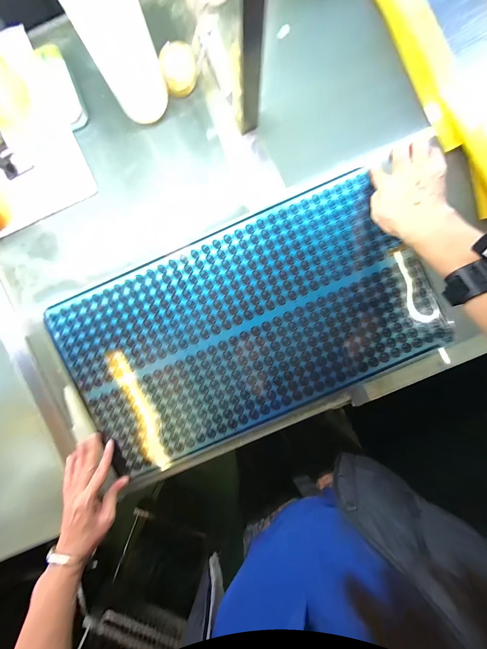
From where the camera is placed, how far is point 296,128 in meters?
0.48

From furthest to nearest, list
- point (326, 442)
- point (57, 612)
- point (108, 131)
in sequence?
point (326, 442)
point (108, 131)
point (57, 612)

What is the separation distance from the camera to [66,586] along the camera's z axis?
0.29m

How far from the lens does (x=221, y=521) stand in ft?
4.02

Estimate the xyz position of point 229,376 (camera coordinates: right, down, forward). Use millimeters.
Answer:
(-24, 89, 369)

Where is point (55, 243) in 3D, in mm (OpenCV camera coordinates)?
(-326, -141, 376)

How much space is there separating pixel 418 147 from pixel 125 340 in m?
0.52

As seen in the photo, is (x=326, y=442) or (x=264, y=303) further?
(x=326, y=442)

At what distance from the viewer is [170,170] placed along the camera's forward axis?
0.38 m

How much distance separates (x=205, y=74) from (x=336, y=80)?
0.860 feet

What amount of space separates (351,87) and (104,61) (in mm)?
437

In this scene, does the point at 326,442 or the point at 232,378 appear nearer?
the point at 232,378

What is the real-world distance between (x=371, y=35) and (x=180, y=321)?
60.2cm

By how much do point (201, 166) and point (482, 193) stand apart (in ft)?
1.55

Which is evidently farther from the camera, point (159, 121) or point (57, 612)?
point (159, 121)

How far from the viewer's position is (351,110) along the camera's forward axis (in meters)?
0.45

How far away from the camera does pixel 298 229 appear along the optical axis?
14.21 inches

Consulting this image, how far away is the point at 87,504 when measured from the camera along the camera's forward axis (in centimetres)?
32.3

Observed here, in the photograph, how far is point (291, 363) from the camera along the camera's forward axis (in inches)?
14.49

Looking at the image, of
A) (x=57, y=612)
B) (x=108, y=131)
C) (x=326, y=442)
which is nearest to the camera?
(x=57, y=612)

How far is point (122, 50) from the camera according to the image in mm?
281

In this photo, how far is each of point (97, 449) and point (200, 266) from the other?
0.35 m

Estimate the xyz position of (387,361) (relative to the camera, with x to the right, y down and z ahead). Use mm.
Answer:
(246, 64, 368)
